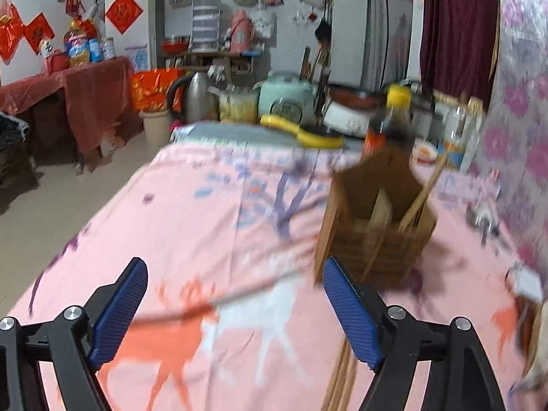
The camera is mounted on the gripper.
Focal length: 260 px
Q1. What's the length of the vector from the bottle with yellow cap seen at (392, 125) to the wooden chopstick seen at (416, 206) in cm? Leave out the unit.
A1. 11.7

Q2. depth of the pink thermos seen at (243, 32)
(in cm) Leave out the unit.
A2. 182.5

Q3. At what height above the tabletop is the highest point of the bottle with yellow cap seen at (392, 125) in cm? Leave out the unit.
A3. 25.8

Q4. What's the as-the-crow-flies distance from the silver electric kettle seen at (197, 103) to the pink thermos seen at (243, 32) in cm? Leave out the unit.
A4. 128.8

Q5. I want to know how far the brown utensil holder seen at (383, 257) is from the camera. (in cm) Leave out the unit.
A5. 30.2

